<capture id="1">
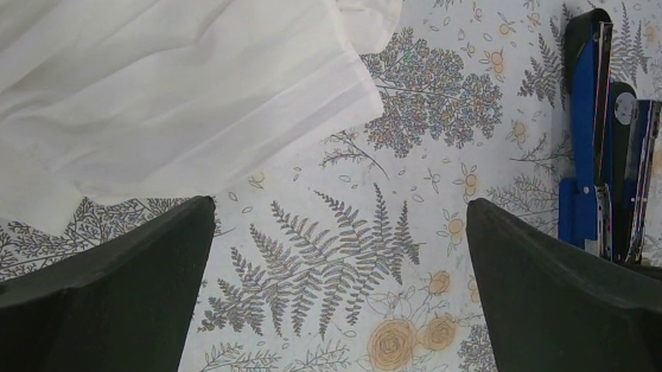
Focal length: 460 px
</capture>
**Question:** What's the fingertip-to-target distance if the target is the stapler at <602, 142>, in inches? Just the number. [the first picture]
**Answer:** 11.9

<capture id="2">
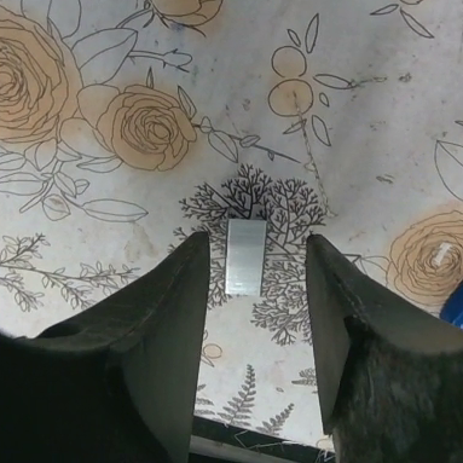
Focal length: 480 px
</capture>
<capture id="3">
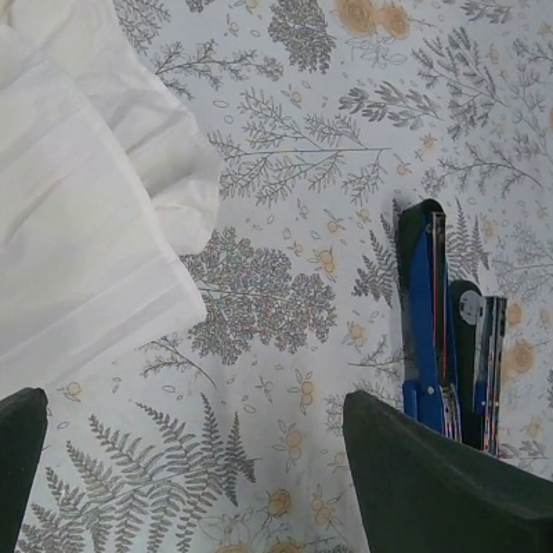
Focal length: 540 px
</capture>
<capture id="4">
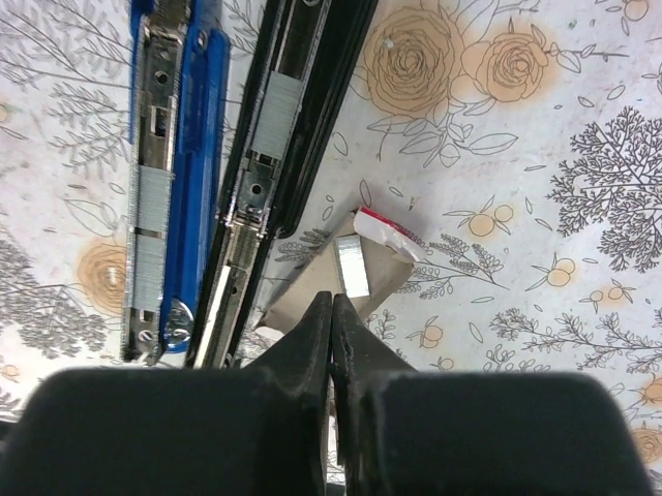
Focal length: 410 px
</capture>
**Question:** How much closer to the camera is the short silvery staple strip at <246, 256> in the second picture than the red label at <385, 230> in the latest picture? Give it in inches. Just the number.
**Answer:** 1.1

